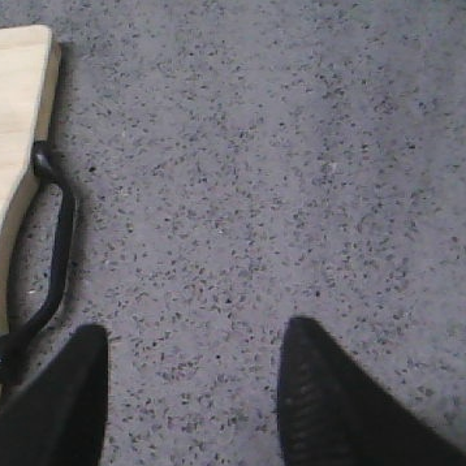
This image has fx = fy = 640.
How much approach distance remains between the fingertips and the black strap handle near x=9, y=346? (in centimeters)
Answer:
10 centimeters
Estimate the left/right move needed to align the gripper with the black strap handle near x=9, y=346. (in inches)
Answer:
Left 3 inches
